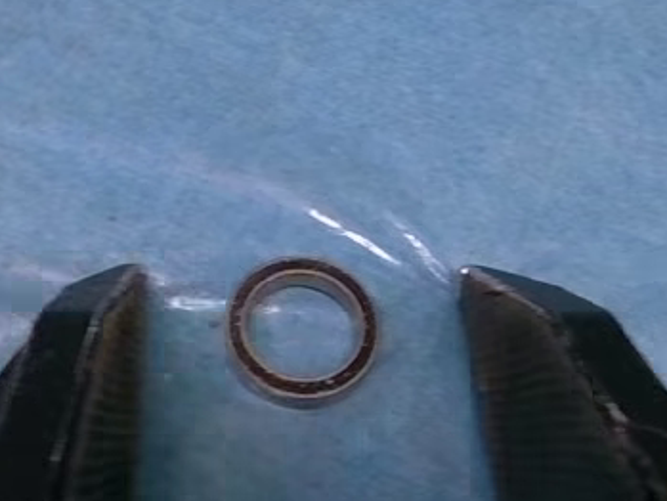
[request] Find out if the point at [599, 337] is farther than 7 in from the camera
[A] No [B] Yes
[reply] [A] No
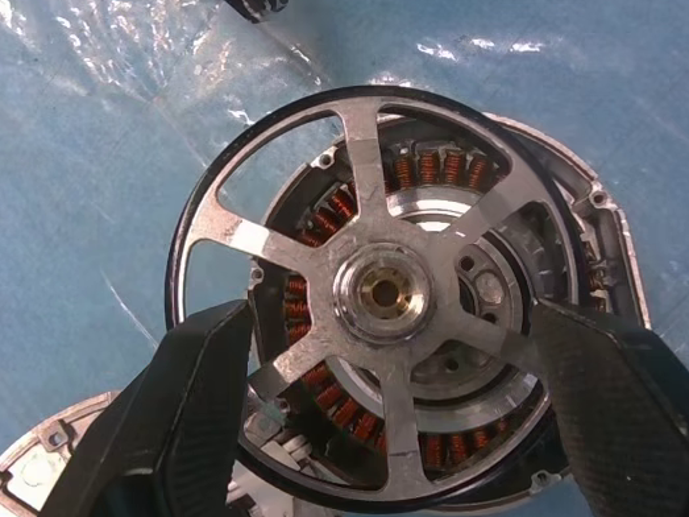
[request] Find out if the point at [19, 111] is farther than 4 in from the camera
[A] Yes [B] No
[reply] [A] Yes
